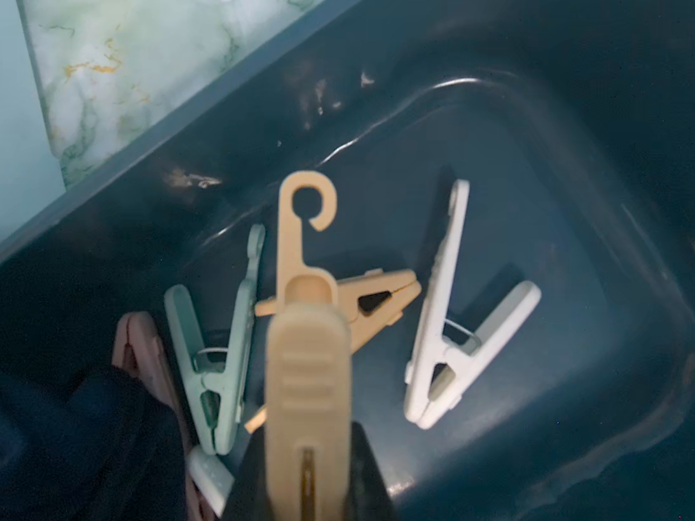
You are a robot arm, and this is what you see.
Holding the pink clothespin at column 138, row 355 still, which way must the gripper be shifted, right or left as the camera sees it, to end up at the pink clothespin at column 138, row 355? Left.
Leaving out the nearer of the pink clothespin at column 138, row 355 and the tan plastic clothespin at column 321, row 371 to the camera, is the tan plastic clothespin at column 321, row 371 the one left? No.
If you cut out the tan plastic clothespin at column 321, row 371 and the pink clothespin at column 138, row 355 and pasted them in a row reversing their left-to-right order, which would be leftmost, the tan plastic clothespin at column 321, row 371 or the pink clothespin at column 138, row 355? The tan plastic clothespin.
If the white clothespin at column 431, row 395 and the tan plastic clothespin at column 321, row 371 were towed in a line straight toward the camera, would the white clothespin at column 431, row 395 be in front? No.
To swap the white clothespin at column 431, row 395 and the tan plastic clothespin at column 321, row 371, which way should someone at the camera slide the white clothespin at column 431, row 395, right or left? Left.
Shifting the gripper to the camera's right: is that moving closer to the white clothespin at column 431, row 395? Yes.
